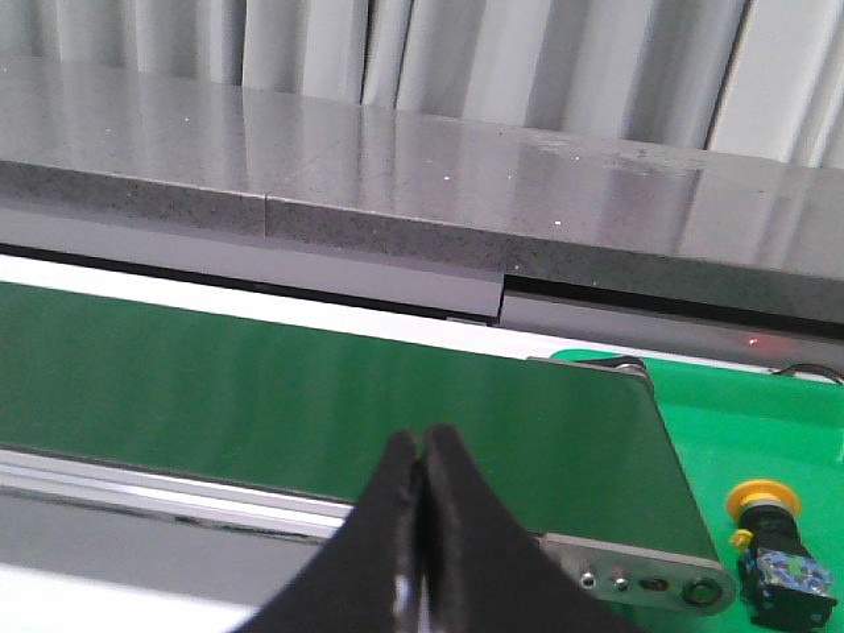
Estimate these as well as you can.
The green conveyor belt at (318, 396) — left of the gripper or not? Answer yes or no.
Yes.
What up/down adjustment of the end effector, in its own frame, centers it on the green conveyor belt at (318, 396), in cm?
Down by 10.2 centimeters.
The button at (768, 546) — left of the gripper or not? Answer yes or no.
No.
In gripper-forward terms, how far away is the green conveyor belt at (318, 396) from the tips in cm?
21.4 centimeters.
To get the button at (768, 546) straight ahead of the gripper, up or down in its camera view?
Down.
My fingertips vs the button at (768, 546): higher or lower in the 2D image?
Higher.
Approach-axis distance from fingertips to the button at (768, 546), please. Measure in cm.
18.2 centimeters.
